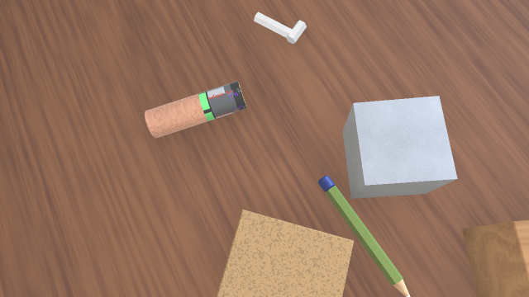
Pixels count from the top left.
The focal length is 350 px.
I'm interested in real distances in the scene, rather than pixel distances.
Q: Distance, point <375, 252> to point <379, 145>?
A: 7.0 cm.
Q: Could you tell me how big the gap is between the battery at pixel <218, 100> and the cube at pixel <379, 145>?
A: 7.0 cm.
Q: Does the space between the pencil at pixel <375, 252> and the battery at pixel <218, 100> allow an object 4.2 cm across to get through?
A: Yep.
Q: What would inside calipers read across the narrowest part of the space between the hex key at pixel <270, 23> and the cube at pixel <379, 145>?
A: 7.9 cm.
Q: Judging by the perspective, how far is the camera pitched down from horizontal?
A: 73°.
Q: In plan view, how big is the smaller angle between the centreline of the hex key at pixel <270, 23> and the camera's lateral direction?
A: 34°.
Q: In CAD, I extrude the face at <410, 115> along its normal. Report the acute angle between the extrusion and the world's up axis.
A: 0°.
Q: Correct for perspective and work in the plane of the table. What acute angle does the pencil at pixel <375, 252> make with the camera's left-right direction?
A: 57°.
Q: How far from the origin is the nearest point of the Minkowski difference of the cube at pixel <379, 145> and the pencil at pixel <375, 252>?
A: 0.4 cm.
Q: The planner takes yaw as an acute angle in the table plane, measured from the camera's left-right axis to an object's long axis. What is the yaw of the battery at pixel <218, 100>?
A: 18°.
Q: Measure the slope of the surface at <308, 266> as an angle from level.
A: 0°.
